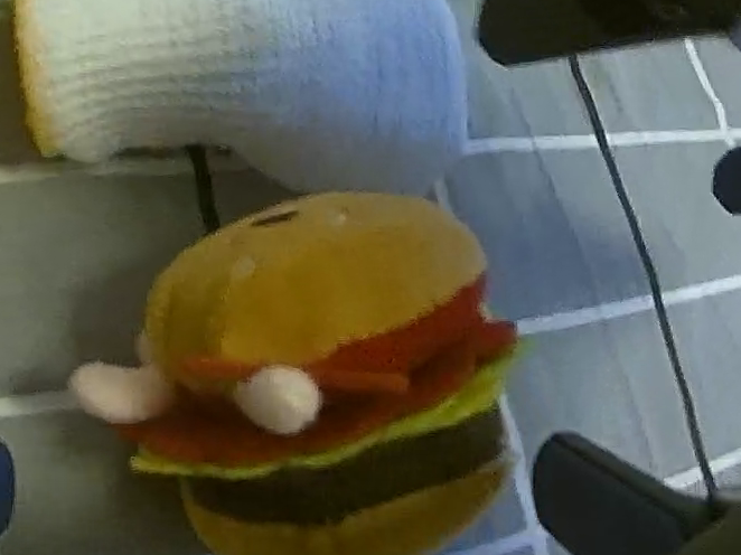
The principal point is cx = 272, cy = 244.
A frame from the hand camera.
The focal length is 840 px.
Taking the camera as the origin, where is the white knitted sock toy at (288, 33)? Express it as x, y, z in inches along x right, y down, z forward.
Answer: (0.0, -1.9, 7.1)
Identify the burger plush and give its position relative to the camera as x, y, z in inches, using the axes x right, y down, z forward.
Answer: (0.3, 0.7, 5.2)
